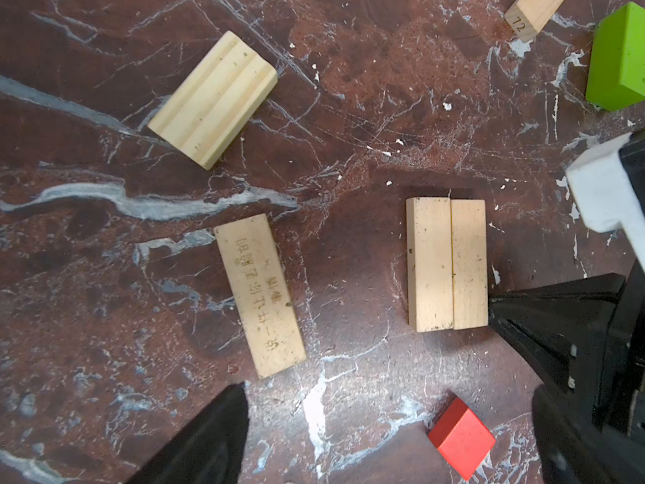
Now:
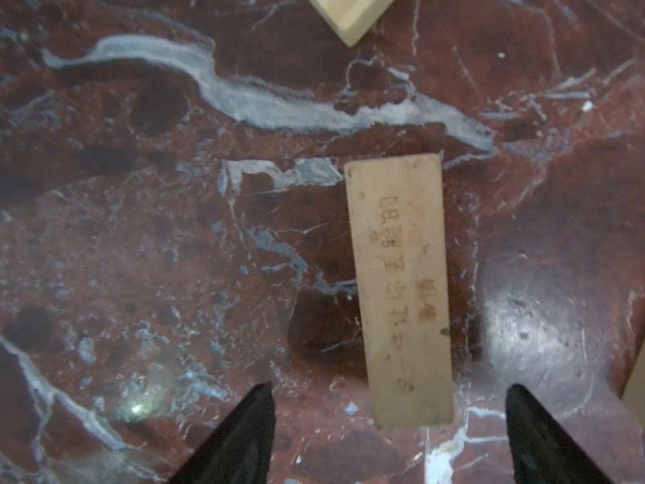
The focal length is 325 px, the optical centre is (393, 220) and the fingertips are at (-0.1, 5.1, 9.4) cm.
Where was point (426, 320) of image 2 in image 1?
[276, 301]
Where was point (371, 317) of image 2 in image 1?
[243, 307]
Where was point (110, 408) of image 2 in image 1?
[50, 449]
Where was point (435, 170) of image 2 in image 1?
[263, 220]
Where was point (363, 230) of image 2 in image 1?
[230, 259]
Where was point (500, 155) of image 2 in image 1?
[303, 208]
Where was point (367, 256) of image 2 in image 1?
[235, 273]
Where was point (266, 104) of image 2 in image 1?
[161, 207]
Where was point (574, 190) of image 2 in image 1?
[346, 218]
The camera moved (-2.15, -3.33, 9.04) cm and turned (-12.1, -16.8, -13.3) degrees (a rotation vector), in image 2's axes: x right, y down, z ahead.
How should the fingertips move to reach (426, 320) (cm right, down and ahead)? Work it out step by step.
In image 1: (276, 301)
Lens distortion: small
With the camera's turn undone = (276, 301) rotated by (12.1, 16.8, 13.3) degrees = (371, 212)
Disparity in y = 212 - 320 = -108 px
Pixels from centre = 212 - 220 = -8 px
Depth = (focal length * move down - pixels from centre * move ahead) / disparity = (325 * (-3.33) - (-8) * 9.04) / (-108) = (-1082.25 - (-72.32)) / (-108) = -1009.93 / (-108) = 9.4 cm
Right of the camera ~ 1.0 cm
Down from the camera ~ 2.7 cm
Offset = (right, down, depth) - fingertips = (1.0, 2.7, 9.4) - (-0.1, 5.1, 9.4) = (1.1, -2.4, 0.0) cm
Between the fingers? no
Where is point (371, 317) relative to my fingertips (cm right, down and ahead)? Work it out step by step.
In image 1: (243, 307)
Lens distortion: small
With the camera's turn undone = (243, 307) rotated by (12.1, 16.8, 13.3) degrees = (343, 210)
Disparity in y = 210 - 317 = -107 px
Pixels from centre = 210 - 220 = -10 px
Depth = (focal length * move down - pixels from centre * move ahead) / disparity = (325 * (-3.33) - (-10) * 9.04) / (-107) = (-1082.25 - (-90.4)) / (-107) = -991.85 / (-107) = 9.3 cm
Right of the camera ~ -0.6 cm
Down from the camera ~ 2.6 cm
Offset = (right, down, depth) - fingertips = (-0.6, 2.6, 9.3) - (-0.1, 5.1, 9.4) = (-0.5, -2.5, -0.1) cm
Between the fingers? no
